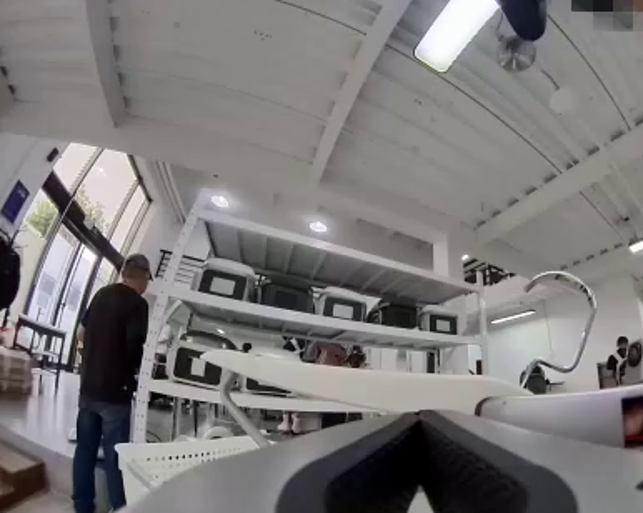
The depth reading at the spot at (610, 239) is 1.85 m.
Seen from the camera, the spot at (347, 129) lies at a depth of 1.85 m.
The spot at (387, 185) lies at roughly 2.29 m from the camera.
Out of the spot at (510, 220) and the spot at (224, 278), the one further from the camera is the spot at (510, 220).
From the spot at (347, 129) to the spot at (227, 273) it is 1.33 m.
